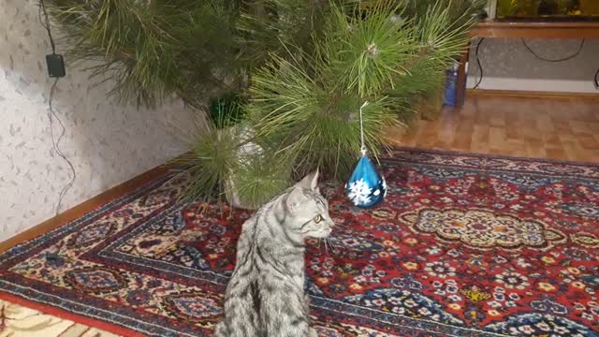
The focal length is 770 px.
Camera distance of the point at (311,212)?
About 4.6 feet.

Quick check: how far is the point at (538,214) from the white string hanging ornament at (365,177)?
About 2.3 feet.

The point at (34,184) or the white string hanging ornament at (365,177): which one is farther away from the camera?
The point at (34,184).

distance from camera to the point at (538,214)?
About 6.1 feet.

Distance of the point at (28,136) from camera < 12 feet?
Yep.

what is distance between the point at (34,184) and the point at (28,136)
About 0.4 feet.

